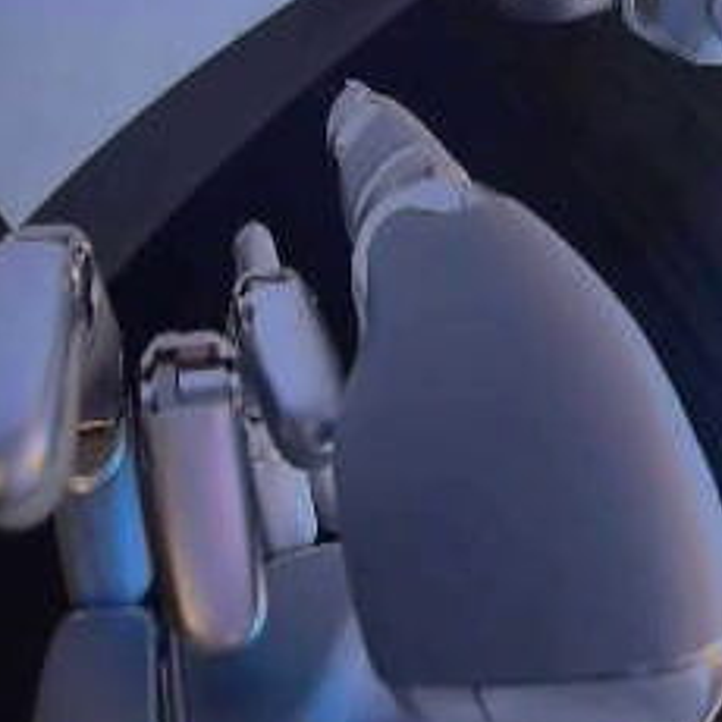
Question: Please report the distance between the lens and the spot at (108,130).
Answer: 19.7cm

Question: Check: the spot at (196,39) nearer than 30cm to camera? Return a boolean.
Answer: true

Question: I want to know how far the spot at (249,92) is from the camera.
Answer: 31.2cm

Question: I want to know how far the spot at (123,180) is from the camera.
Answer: 24.5cm

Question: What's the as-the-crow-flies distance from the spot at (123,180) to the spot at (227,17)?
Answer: 10.9cm

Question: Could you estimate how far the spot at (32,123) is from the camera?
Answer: 14.8cm

